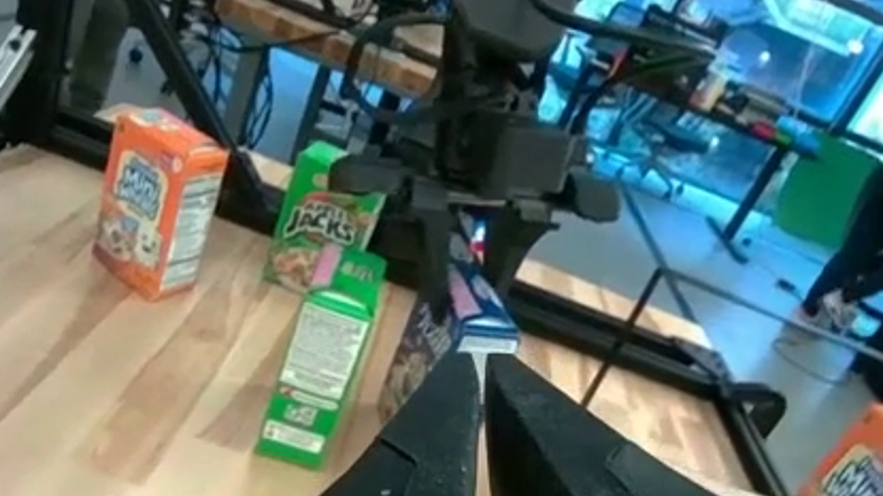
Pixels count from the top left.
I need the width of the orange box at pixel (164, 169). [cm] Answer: 8.2 cm
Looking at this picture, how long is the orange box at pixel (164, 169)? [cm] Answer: 13.2 cm
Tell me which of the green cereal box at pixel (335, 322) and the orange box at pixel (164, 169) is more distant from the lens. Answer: the orange box
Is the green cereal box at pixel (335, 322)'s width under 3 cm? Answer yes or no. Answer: no
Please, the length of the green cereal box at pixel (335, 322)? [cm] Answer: 13.5 cm
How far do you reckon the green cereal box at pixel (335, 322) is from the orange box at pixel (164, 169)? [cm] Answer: 19.5 cm
